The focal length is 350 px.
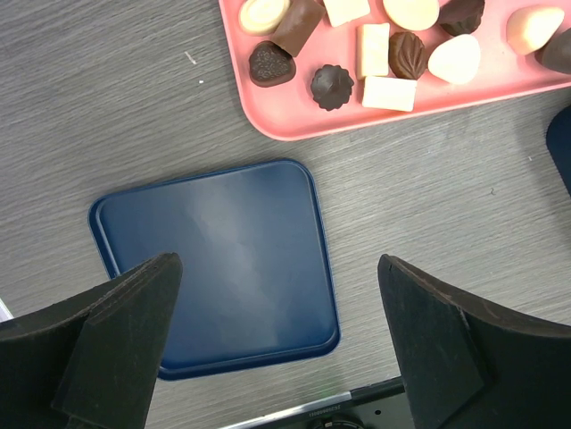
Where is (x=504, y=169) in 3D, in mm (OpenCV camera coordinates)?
(176, -38, 280)

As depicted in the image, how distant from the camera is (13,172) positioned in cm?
27.7

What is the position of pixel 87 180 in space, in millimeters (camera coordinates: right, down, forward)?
(-160, -29, 279)

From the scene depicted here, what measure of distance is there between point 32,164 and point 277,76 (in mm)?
206

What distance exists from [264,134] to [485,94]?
16.7 cm

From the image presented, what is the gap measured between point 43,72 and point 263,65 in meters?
0.164

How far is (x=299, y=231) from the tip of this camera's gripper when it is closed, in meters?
0.146

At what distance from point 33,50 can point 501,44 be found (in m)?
0.337

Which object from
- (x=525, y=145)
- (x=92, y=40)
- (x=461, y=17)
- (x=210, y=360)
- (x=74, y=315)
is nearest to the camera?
(x=74, y=315)

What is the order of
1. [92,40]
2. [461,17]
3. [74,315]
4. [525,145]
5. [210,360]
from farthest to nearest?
[210,360], [525,145], [92,40], [461,17], [74,315]

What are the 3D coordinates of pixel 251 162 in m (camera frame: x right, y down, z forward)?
(-0.028, -0.043, 0.276)

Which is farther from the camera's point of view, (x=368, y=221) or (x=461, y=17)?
(x=368, y=221)

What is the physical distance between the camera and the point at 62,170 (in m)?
0.277

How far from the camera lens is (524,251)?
0.303 meters

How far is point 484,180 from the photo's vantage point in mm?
283

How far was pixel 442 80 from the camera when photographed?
25.4cm

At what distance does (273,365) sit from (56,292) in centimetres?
20.9

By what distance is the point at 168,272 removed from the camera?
0.436 feet

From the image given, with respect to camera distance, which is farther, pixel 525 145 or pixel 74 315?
pixel 525 145

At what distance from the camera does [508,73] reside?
9.99 inches

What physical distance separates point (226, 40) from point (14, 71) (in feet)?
0.515

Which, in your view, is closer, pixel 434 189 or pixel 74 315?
pixel 74 315

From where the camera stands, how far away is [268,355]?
33.2cm

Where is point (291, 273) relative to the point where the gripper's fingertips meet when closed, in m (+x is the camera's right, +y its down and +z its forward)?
(0.008, 0.031, 0.157)

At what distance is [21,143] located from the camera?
27.0 centimetres

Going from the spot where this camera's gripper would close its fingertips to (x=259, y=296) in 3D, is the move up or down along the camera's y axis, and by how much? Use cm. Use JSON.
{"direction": "down", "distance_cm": 5.3}

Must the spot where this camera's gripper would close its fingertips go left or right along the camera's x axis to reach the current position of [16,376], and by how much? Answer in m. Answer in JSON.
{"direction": "left", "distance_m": 0.042}
